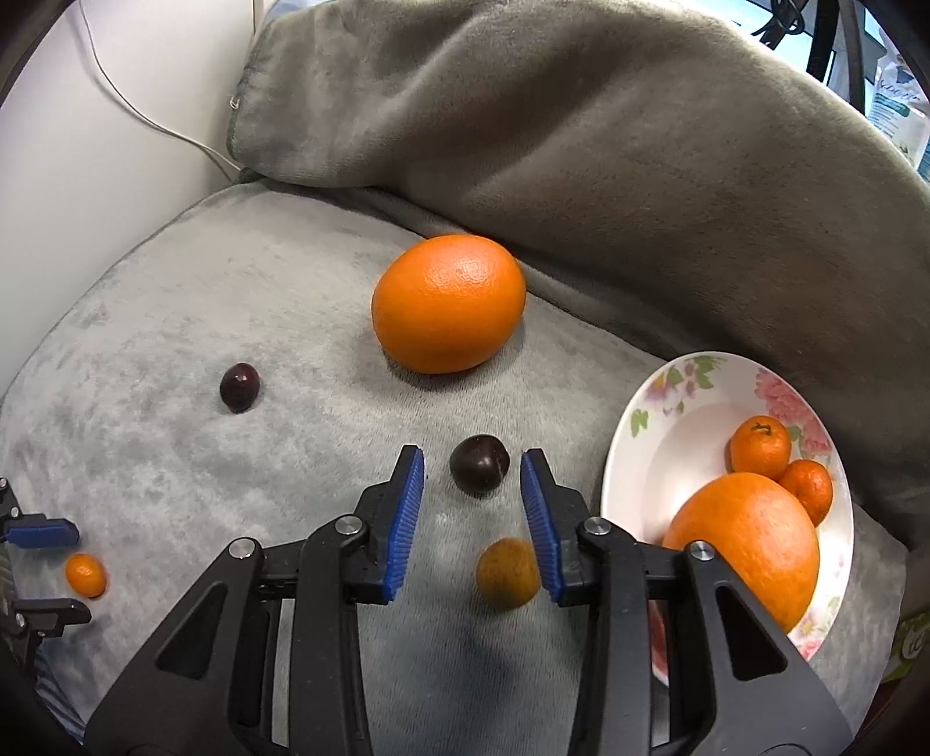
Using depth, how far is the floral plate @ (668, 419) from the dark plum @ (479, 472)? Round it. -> 4 inches
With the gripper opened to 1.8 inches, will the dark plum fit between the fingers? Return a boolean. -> true
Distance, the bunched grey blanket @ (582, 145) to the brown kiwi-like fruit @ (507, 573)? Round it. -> 7 inches
